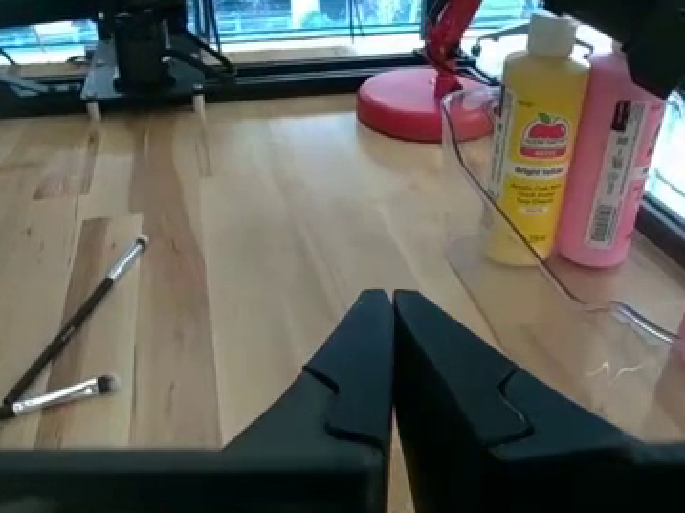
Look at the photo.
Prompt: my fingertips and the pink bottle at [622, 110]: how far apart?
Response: 30.2 centimetres.

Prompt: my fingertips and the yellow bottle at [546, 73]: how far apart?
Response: 28.3 centimetres.

